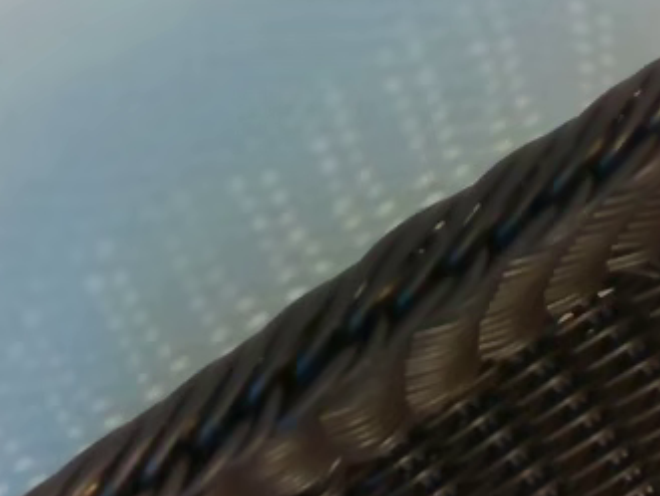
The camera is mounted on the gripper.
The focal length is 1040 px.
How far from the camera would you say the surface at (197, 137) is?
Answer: 278 millimeters.
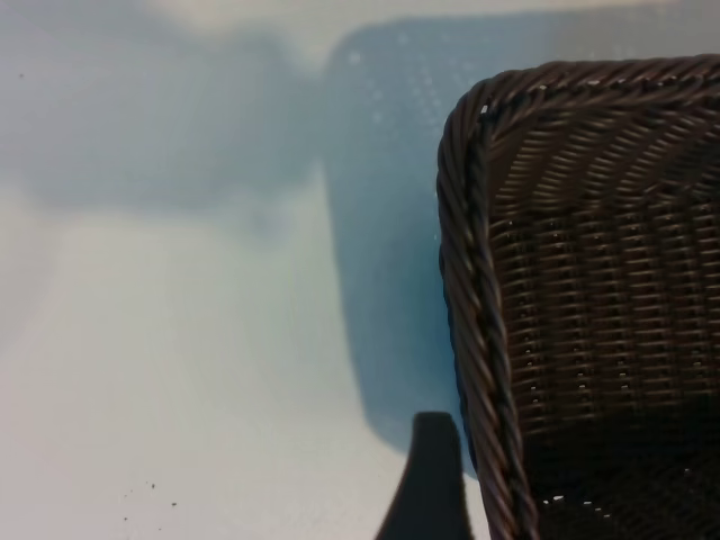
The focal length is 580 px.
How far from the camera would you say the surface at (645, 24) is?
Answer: 312 millimeters.
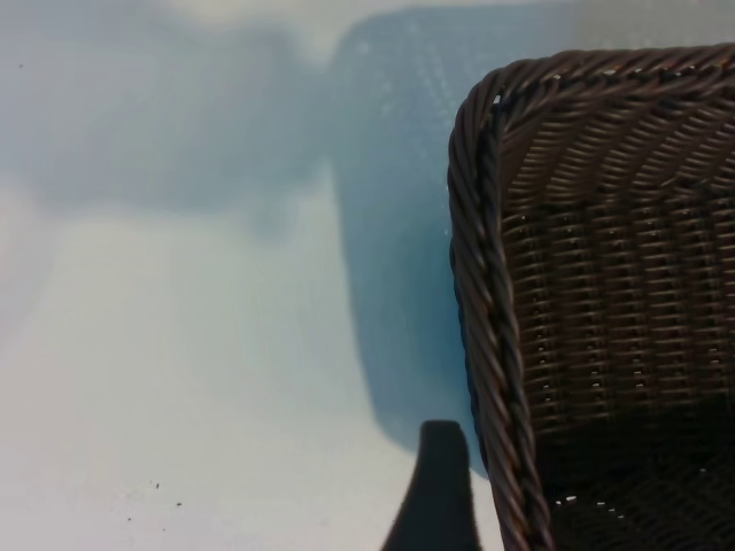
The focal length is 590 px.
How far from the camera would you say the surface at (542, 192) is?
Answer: 280 millimeters.
